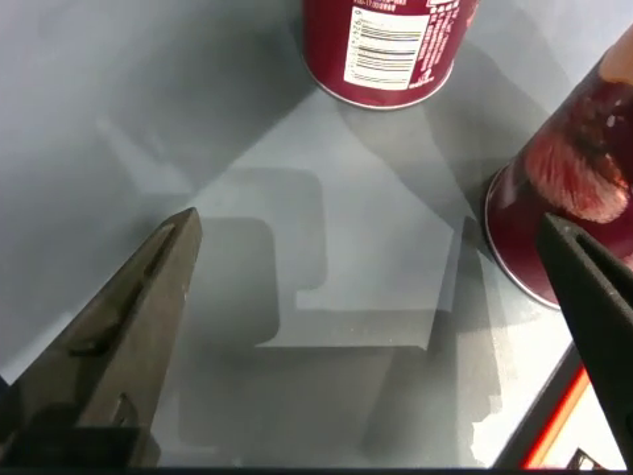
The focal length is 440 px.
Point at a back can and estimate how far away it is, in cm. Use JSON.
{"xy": [385, 48], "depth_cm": 14.8}
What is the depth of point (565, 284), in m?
0.11
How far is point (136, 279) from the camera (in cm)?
9.6
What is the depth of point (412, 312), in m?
0.15
